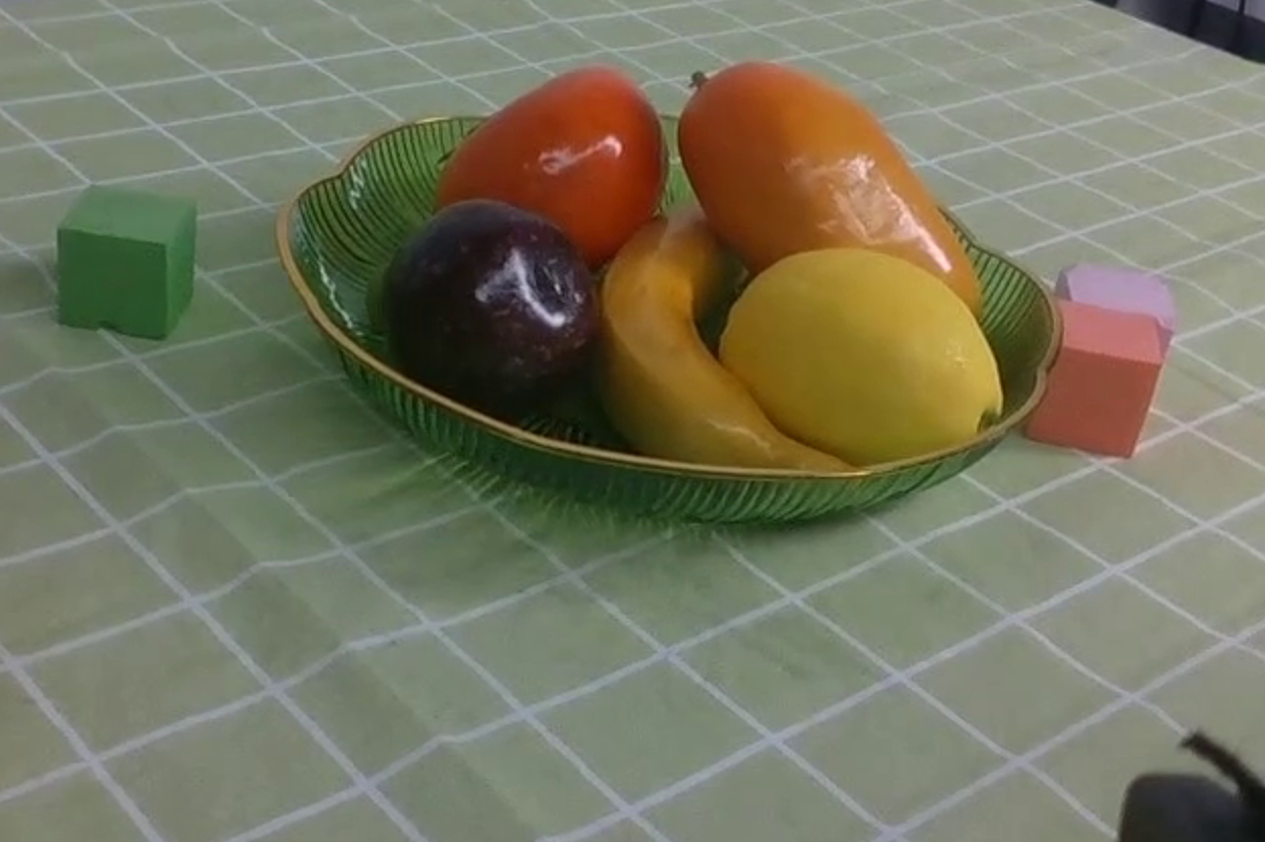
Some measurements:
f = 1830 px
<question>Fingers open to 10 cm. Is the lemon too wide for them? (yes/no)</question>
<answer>No.</answer>
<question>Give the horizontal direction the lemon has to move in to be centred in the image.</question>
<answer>Left.</answer>
